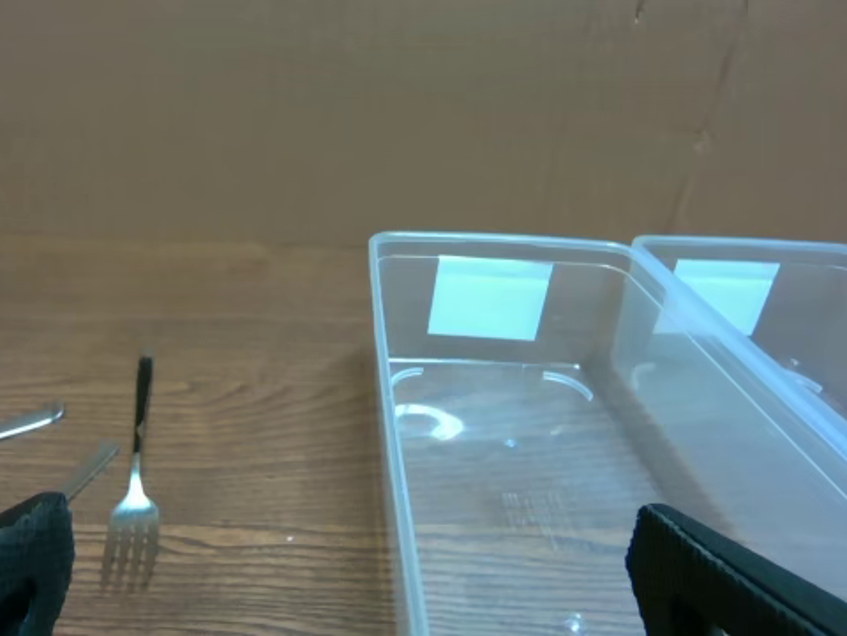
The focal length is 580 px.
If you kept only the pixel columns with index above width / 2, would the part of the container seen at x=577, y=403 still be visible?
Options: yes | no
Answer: yes
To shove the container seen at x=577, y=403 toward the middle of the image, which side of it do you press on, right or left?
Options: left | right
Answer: right
